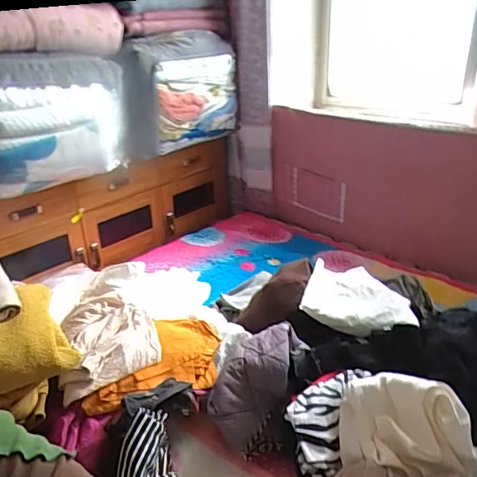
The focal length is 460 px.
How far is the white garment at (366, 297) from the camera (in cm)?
123.6
